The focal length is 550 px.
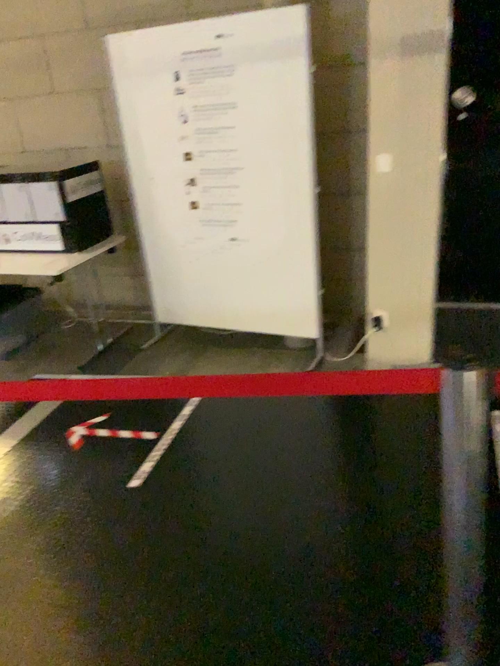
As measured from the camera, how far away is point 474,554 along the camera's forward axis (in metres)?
1.53

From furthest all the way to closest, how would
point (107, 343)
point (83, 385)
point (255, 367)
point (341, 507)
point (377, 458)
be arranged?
point (107, 343) → point (255, 367) → point (377, 458) → point (341, 507) → point (83, 385)

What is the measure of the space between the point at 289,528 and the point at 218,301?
1.83 m

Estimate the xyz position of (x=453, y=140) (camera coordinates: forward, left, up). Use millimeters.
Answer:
(2490, -923, 838)

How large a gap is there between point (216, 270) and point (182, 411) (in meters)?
1.01

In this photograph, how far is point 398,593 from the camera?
1.68m

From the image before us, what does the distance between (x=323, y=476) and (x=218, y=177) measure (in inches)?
72.1

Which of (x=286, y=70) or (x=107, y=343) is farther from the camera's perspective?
(x=107, y=343)

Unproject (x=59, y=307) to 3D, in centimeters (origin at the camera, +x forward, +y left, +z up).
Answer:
(463, 159, 16)

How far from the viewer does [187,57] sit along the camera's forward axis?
9.82 feet

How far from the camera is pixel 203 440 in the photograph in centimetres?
262

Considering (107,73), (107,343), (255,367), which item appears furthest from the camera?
(107,343)

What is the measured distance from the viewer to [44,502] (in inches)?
92.2

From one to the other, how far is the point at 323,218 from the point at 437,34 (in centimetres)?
160

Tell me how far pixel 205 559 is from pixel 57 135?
3407 millimetres

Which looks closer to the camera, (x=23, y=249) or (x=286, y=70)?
(x=286, y=70)

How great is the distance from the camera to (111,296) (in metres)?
4.54

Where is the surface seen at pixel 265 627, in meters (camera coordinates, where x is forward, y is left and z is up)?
(1.64, -0.05, -0.90)

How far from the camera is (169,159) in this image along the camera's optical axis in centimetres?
330

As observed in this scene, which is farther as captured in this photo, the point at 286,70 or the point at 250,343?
the point at 250,343

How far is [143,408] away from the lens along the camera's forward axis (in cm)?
295

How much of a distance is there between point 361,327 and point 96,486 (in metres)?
1.57

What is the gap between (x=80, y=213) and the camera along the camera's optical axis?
12.5 feet
